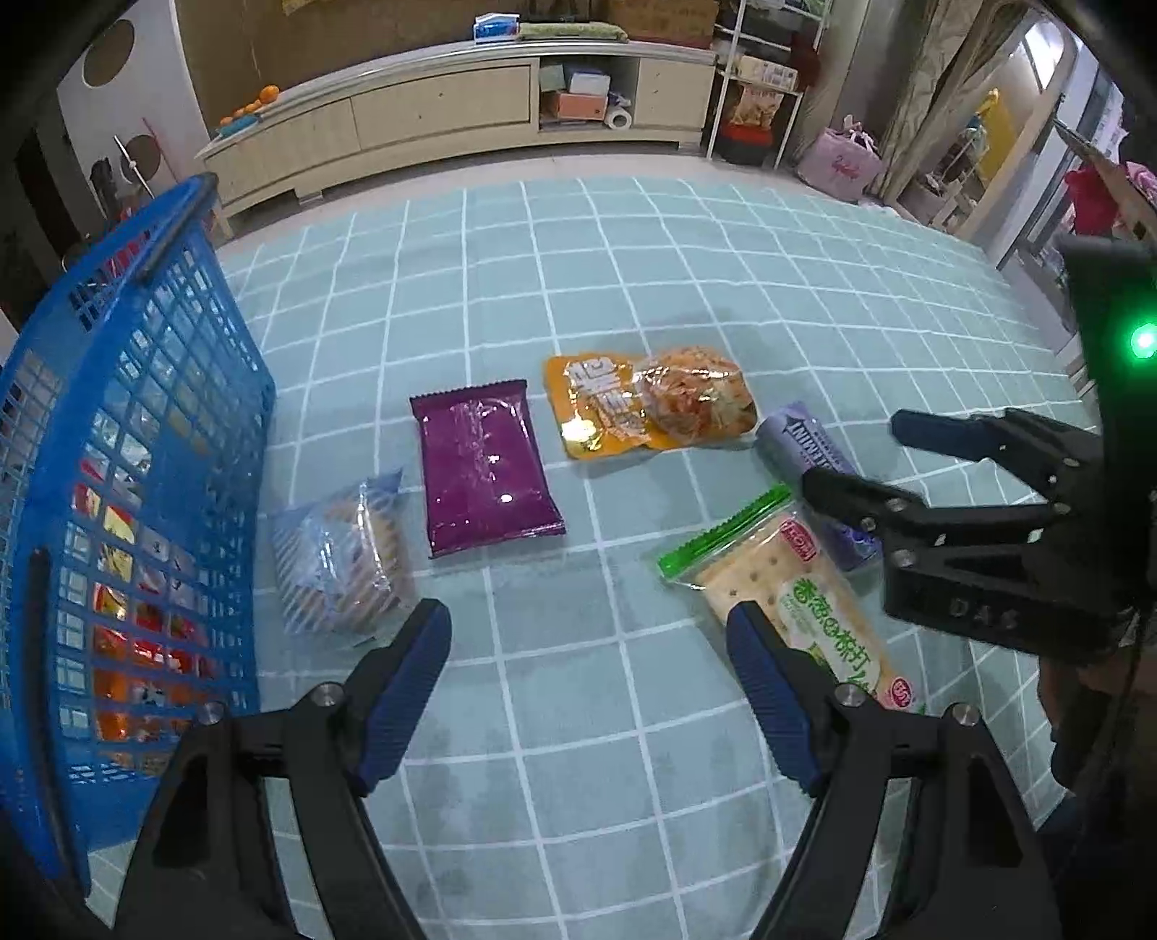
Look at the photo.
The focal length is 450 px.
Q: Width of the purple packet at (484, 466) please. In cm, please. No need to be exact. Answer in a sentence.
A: The real-world width of the purple packet at (484, 466) is close to 5 cm.
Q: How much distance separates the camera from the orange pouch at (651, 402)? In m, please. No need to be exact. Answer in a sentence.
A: The depth of the orange pouch at (651, 402) is 0.19 m.
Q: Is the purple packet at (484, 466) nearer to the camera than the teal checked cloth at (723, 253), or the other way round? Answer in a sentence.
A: Measured from the camera, the closer of the teal checked cloth at (723, 253) and the purple packet at (484, 466) is the purple packet.
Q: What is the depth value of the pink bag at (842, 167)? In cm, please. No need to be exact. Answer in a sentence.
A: The distance from the camera to the pink bag at (842, 167) is 109 cm.
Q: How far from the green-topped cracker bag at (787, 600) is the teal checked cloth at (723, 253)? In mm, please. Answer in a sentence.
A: The green-topped cracker bag at (787, 600) lies at a distance from the teal checked cloth at (723, 253) of about 229 mm.
